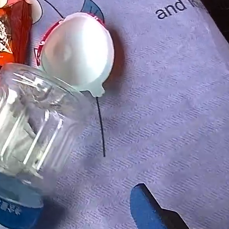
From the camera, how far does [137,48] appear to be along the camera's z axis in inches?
7.49

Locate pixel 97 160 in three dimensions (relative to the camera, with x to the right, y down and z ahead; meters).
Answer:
(-0.011, 0.032, 0.165)

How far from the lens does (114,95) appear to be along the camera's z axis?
0.588ft

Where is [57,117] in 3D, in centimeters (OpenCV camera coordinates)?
(-3.3, 0.2, 13.7)

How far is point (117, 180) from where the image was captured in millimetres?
159

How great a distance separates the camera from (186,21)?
0.629 feet

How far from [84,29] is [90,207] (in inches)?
5.29

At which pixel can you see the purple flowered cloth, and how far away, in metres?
(166,107), 0.173 metres

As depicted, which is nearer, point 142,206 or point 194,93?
point 142,206

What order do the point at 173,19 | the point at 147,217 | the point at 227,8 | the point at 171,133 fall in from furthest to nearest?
the point at 227,8 > the point at 173,19 > the point at 171,133 > the point at 147,217

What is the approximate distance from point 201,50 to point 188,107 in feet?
0.166

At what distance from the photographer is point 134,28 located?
7.75 inches

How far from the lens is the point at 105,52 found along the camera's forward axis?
0.573 ft

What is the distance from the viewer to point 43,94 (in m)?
0.131

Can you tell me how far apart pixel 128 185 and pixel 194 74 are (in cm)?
9.6

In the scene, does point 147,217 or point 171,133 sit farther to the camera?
point 171,133

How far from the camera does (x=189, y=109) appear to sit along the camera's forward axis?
171 mm

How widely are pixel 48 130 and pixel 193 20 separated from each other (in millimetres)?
155
